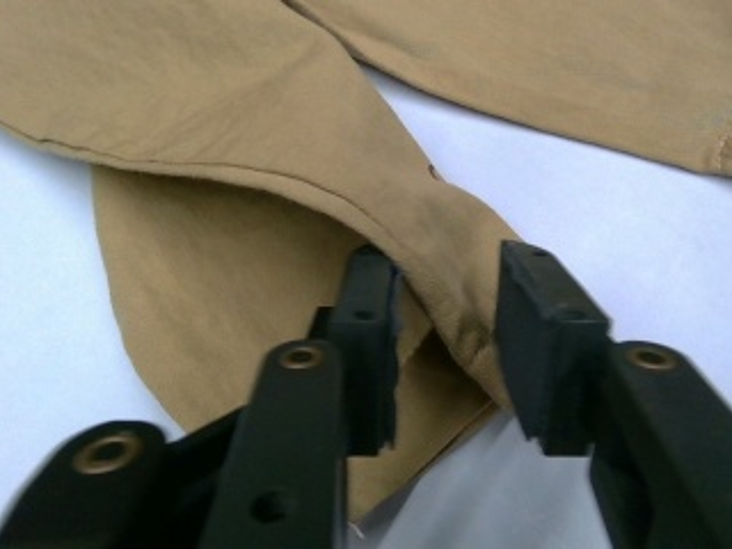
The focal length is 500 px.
I'd like the distance from the camera to the surface at (422, 335). I need it in cm.
10.9 centimetres.
Of the surface at (534, 378) and the surface at (538, 458), which sits deeper in the scene?
The surface at (538, 458).
Less than 7 centimetres from the camera: is that where the surface at (721, 447) is?
Yes.
Depth reading at the surface at (316, 451) (cm)?
5.6 centimetres.
Between the surface at (422, 335) and the surface at (611, 277), what's the distance (cm)?
5.7 centimetres.
Report the depth value at the surface at (172, 92). I need it in cm.
15.6 centimetres.
From where this photo was taken, how far away is the surface at (611, 277) (cm)?
12.7 centimetres.
